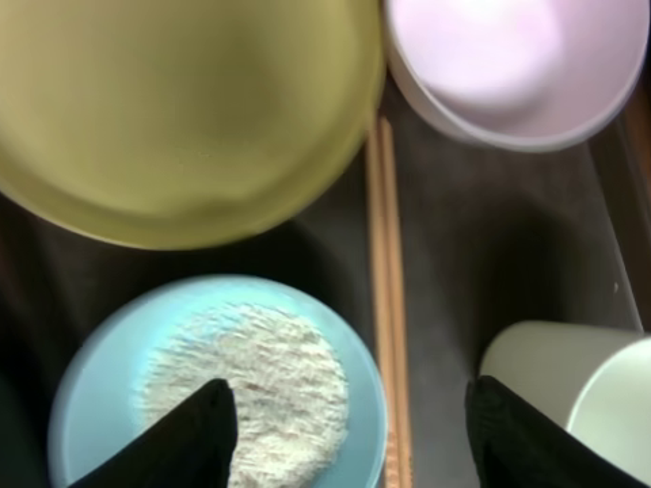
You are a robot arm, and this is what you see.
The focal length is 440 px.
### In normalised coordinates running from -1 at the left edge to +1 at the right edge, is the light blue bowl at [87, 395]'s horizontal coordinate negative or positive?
Negative.

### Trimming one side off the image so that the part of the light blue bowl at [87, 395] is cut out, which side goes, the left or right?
Left.

